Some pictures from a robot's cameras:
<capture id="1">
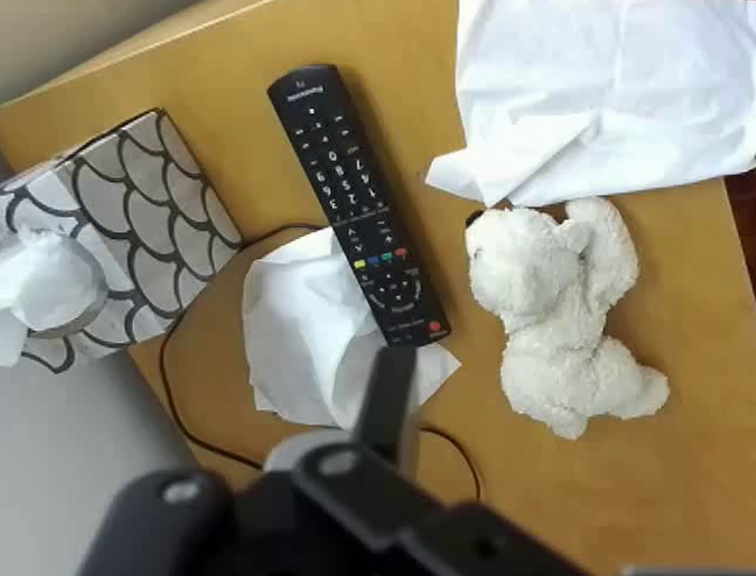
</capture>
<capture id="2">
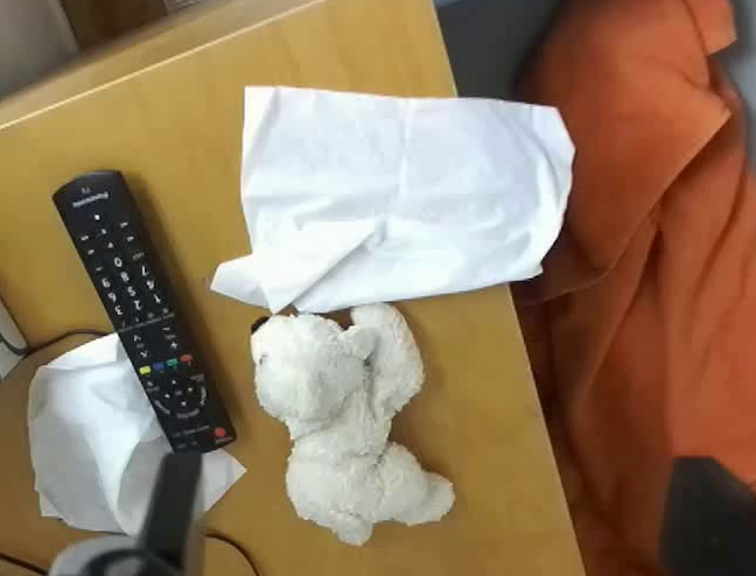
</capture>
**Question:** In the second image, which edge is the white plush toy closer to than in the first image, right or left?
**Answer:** left

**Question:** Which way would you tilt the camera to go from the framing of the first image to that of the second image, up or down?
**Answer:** up

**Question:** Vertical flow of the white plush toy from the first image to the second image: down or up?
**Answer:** down

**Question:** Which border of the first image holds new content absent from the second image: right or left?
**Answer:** left

